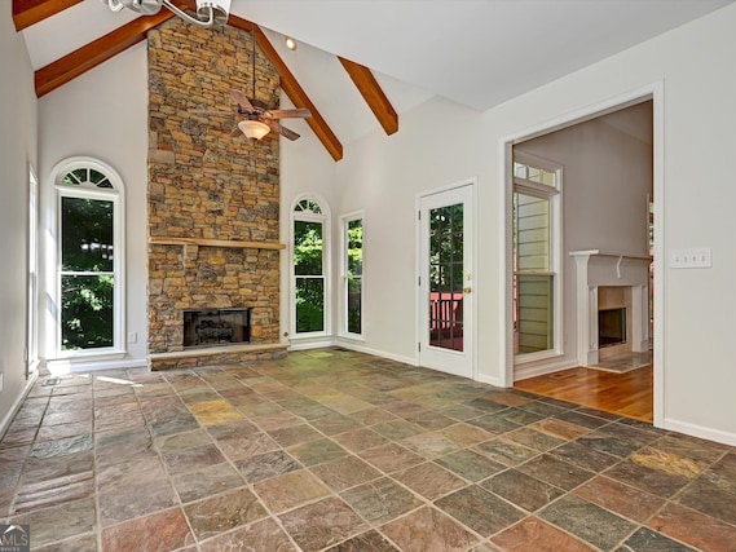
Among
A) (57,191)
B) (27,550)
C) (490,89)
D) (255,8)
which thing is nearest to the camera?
(27,550)

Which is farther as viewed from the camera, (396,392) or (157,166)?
(157,166)

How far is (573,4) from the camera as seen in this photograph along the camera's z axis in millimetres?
2571

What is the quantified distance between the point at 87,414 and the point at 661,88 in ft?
16.3

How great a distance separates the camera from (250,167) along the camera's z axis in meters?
5.81

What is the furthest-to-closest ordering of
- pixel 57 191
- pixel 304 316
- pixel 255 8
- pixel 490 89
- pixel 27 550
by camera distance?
pixel 304 316 → pixel 57 191 → pixel 490 89 → pixel 255 8 → pixel 27 550

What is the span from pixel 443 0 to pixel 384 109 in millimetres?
2795

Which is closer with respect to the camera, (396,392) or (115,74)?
(396,392)

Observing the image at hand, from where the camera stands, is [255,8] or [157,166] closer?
[255,8]

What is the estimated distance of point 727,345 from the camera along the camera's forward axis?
2.62m

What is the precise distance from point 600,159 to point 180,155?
5.47 m

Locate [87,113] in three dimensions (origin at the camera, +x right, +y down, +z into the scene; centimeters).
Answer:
(-340, -197, 485)

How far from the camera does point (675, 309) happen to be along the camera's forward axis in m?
2.85

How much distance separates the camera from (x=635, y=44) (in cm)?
299

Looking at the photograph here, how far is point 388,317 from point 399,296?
37 cm

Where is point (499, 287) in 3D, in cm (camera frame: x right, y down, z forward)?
(131, 12, 406)

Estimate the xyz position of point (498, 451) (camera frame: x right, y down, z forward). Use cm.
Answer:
(79, 107, 248)

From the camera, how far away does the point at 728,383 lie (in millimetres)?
2610

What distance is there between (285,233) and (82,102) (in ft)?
9.73

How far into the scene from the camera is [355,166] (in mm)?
6263

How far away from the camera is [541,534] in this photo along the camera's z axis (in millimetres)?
1677

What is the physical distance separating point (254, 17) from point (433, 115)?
2.54 meters

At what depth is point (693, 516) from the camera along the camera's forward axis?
182 cm
